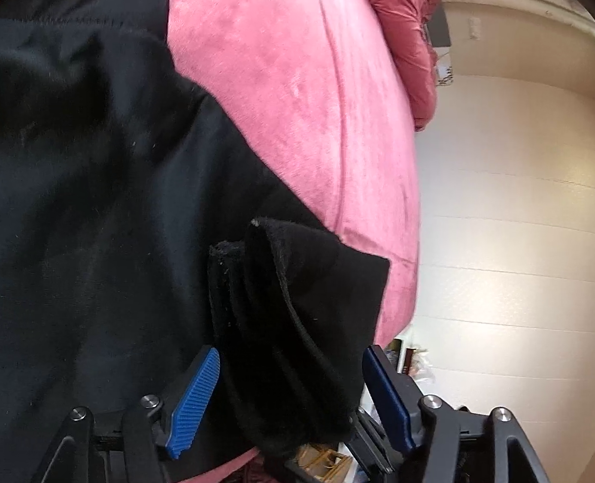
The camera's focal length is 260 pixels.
the surface at <472, 272> distance to camera ... 151.3 centimeters
the surface at <474, 196> distance to camera ... 164.5 centimeters
the surface at <179, 99> distance to camera ... 14.6 centimeters
the surface at <315, 86> distance to camera ... 29.7 centimeters
the surface at <181, 145> distance to camera ... 15.4 centimeters
the surface at <186, 191> distance to camera ... 16.4 centimeters
depth reading for the surface at <419, 78> ... 101.2 centimeters
